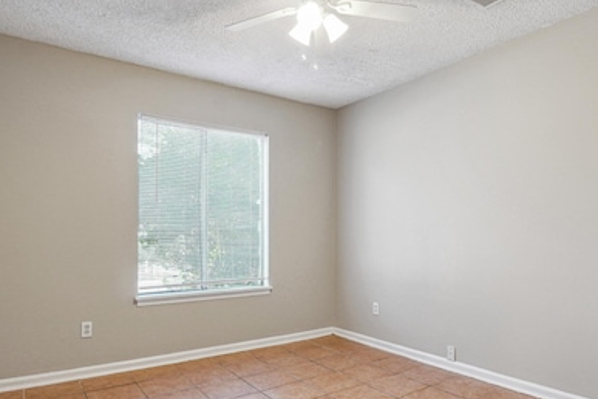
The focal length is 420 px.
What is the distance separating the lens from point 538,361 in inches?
110

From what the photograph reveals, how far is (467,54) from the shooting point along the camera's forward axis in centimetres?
347

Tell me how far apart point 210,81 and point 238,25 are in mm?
1622

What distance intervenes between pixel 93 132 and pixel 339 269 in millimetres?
2758

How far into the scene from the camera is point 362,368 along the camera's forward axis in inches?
138

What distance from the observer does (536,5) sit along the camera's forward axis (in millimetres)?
2716

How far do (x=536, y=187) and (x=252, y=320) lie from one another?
285cm

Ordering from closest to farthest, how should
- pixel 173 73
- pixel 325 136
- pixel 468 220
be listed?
pixel 468 220
pixel 173 73
pixel 325 136

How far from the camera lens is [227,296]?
4105 mm

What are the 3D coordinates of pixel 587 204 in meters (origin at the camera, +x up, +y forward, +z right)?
(-0.04, 2.63, 1.89)

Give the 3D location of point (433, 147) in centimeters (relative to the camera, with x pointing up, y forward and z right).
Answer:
(44, 376, 121)

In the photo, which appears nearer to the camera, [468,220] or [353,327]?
[468,220]

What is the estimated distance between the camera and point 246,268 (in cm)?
432

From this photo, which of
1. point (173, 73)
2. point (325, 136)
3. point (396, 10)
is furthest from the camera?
point (325, 136)

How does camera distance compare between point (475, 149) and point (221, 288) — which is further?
point (221, 288)

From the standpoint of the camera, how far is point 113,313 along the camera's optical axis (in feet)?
11.7

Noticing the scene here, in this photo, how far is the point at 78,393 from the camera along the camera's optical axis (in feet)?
9.99

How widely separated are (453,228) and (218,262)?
2.23m

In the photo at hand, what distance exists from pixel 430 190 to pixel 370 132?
107cm

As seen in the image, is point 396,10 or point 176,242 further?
point 176,242

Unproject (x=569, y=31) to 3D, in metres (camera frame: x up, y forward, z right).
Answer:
(1.10, 2.84, 1.81)

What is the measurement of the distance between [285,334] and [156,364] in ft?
4.35

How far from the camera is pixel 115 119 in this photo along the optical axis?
3737mm
